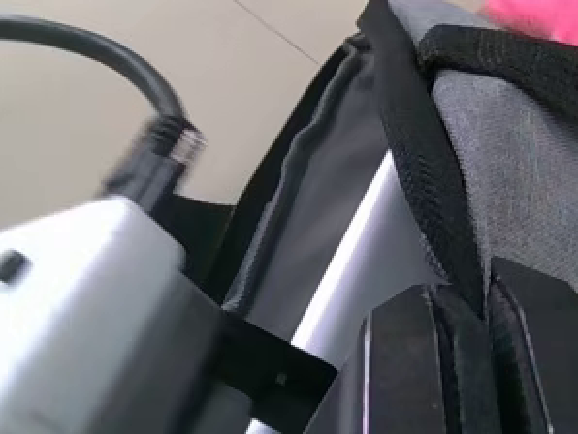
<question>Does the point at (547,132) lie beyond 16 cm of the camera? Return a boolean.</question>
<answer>False</answer>
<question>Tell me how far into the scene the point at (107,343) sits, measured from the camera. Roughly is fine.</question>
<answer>11 cm</answer>
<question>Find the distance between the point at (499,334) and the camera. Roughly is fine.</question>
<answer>8 cm</answer>
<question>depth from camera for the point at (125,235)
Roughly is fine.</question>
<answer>11 cm</answer>
